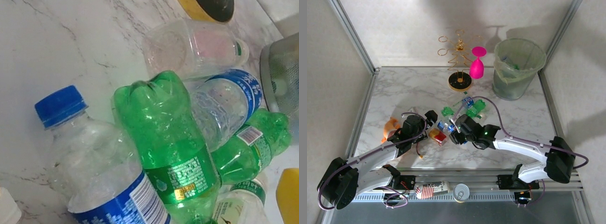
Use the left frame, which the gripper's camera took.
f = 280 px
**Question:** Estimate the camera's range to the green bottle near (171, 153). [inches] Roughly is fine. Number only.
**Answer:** 9

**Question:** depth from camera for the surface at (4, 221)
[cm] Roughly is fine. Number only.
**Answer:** 13

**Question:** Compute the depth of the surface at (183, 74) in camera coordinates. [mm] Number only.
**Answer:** 268

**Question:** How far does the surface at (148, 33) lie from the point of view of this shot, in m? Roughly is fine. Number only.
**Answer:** 0.29

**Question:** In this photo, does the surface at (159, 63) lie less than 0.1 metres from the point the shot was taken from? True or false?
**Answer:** false

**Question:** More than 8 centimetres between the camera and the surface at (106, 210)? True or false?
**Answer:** true

